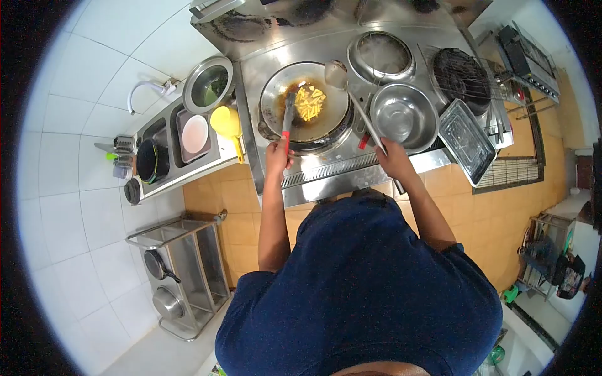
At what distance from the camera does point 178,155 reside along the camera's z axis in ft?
3.042

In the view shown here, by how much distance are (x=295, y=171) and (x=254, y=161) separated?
0.180m

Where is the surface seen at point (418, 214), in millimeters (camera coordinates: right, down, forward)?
(255, 66, 412)

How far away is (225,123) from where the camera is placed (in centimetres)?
72.1

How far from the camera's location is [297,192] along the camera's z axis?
2.521ft

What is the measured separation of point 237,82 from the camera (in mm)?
725

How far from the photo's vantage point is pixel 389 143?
0.464 meters

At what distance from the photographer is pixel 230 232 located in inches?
64.16

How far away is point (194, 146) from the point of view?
91.1cm

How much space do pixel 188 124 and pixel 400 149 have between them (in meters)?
1.074

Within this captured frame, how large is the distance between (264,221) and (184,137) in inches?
33.40

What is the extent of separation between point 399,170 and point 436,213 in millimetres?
137

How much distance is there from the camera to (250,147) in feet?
2.531

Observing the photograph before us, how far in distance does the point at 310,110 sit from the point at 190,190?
4.985 feet

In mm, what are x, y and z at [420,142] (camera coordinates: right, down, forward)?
(444, -183, 683)

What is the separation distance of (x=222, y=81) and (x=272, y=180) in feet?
2.265

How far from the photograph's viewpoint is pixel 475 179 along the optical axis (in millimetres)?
634

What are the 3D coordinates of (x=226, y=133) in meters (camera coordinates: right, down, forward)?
(-0.372, -0.232, 0.753)
